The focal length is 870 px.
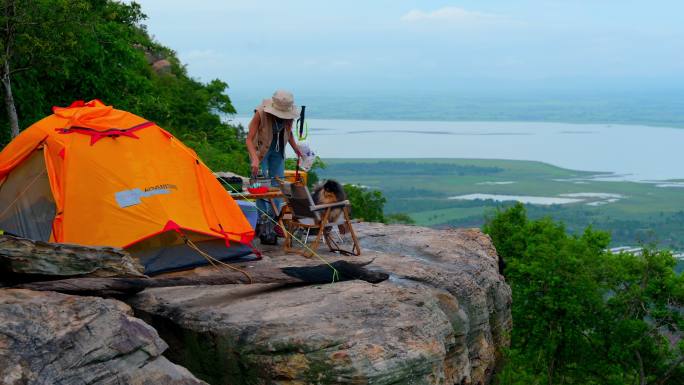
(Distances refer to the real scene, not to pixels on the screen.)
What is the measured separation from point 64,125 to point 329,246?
4177mm

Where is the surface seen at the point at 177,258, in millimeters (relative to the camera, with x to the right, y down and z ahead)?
(-2215, 889, 11688)

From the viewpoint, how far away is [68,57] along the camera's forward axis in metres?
21.3

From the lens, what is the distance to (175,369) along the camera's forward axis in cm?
850

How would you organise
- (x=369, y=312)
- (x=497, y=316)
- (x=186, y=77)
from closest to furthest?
(x=369, y=312), (x=497, y=316), (x=186, y=77)

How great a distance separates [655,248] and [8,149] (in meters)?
24.6

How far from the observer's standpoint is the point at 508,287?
15.2m

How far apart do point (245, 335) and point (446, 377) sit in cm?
332

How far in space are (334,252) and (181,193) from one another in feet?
8.14

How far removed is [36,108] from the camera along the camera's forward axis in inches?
875

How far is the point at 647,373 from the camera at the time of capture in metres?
28.2

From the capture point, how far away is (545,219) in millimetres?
36688

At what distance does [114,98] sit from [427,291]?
15.6 metres

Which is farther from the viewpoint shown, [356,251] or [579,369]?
[579,369]

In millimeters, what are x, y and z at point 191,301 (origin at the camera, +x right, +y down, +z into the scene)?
(-1831, 1326, 10562)

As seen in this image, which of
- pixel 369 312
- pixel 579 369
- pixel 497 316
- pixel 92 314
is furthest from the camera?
pixel 579 369

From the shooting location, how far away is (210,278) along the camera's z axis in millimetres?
10914

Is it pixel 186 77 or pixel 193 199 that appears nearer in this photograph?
pixel 193 199

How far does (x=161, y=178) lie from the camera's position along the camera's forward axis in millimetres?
11984

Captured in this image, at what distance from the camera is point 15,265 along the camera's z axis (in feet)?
30.2

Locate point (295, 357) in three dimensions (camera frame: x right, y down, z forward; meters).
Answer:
(-0.50, 1.76, 9.27)

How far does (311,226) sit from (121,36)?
1605 cm

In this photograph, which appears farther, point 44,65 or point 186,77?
point 186,77
